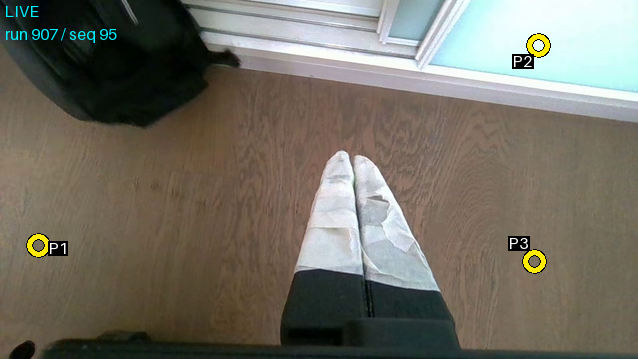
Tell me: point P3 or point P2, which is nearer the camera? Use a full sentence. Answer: Of point P3 and point P2, the shallower in depth is point P2.
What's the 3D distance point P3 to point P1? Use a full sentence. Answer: The real-world distance between point P3 and point P1 is approximately 98.3 cm.
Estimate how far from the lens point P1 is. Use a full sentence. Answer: The camera is separated from point P1 by 61.2 cm.
